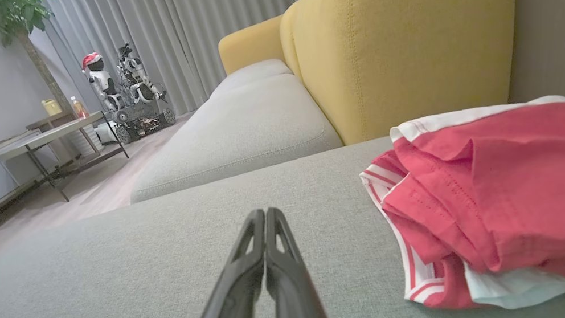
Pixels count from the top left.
camera proximity the spot at pixel <276, 21> vs the spot at pixel <507, 6>: the spot at pixel <507, 6>
camera proximity the spot at pixel <208, 8> vs the spot at pixel <9, 109>: the spot at pixel <9, 109>
camera proximity the spot at pixel <554, 287> vs the spot at pixel <384, 111>: the spot at pixel <554, 287>
distance from the spot at pixel <363, 266> to the spot at pixel <276, 21>: 283 cm
3D dist the spot at pixel <507, 6> to the spot at pixel <554, 287>: 53 cm
estimated depth of the spot at pixel <363, 266>: 22 cm
